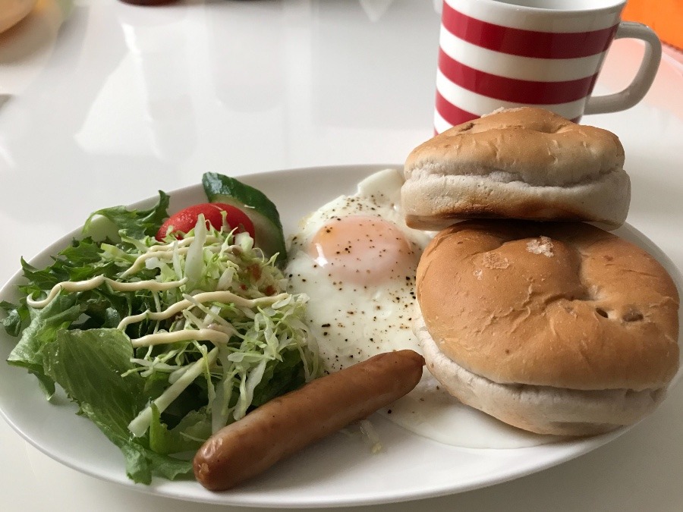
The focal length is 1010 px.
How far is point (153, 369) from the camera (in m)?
0.35
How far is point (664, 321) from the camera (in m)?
0.34
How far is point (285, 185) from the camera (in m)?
0.46
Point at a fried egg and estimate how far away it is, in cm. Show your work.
Pixel: (379, 306)
Endpoints: (322, 205), (467, 447)
Size in pixels = sqrt((467 - 322)^2 + (447 - 205)^2) = 282 px
True size ≈ 11.8 cm
Depth = focal length * true size / size in pixels = 1010 * 11.8 / 282 = 42.3 cm
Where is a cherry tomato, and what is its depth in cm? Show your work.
Pixel: (211, 218)
Endpoints: (162, 224), (248, 217)
Size in pixels = sqrt((248 - 162)^2 + (224 - 217)^2) = 86 px
True size ≈ 3.6 cm
Depth = focal length * true size / size in pixels = 1010 * 3.6 / 86 = 42.3 cm
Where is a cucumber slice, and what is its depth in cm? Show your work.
Pixel: (252, 210)
Endpoints: (211, 172), (286, 259)
Size in pixels = sqrt((286 - 211)^2 + (259 - 172)^2) = 115 px
True size ≈ 4.9 cm
Depth = focal length * true size / size in pixels = 1010 * 4.9 / 115 = 43.0 cm
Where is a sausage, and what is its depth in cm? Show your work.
Pixel: (304, 418)
Endpoints: (195, 475), (423, 359)
Size in pixels = sqrt((423 - 195)^2 + (475 - 359)^2) = 256 px
True size ≈ 8.6 cm
Depth = focal length * true size / size in pixels = 1010 * 8.6 / 256 = 33.9 cm
